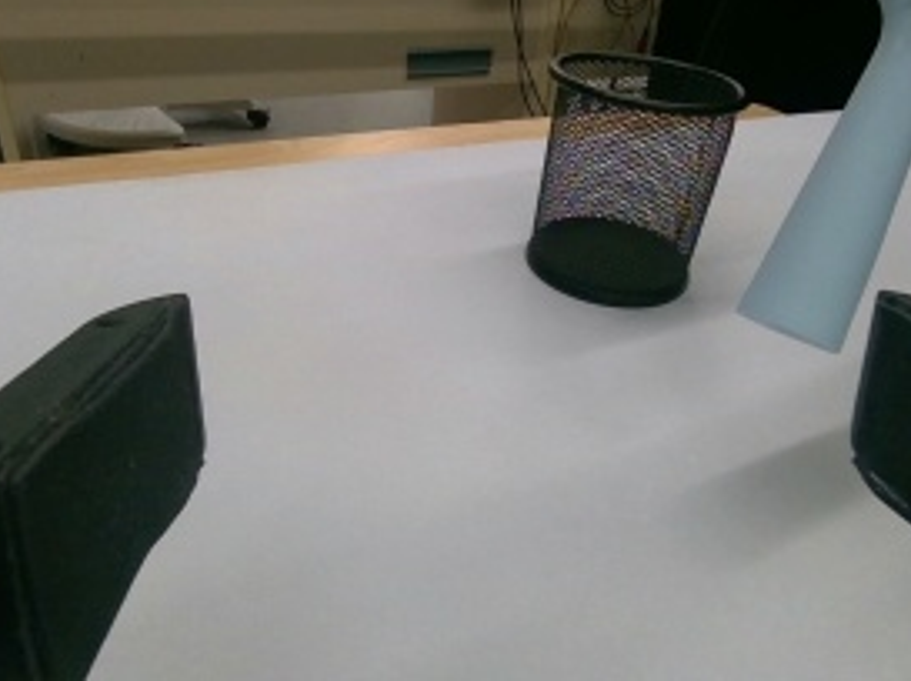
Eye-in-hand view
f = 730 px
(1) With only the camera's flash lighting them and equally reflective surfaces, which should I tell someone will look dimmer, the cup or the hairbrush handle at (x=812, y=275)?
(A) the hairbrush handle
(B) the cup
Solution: B
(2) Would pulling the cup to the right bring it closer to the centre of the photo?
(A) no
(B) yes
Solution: A
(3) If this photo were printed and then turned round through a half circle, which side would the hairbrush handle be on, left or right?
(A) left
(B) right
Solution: A
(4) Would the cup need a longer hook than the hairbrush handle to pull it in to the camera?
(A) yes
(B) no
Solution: A
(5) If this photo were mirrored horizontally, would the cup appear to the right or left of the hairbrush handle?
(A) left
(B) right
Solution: B
